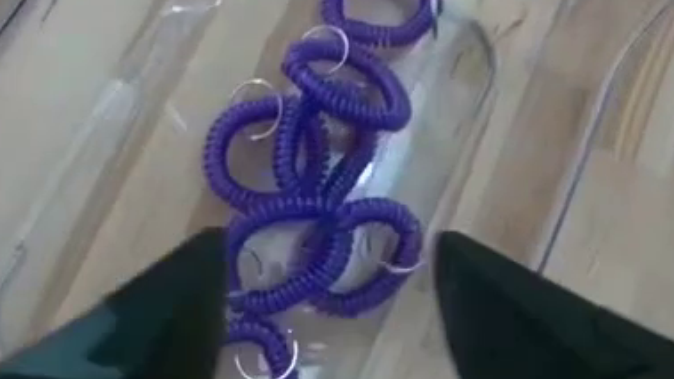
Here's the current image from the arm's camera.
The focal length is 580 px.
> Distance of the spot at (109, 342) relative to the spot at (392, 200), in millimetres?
Just about 182 mm.
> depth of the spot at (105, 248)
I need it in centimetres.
Around 23.4 cm.
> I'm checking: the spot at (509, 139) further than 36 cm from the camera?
No
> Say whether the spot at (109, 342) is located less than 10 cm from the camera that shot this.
Yes
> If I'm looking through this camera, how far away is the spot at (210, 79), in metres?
That's 0.254 m.
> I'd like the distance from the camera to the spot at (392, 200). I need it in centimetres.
Looks like 23.7 cm.
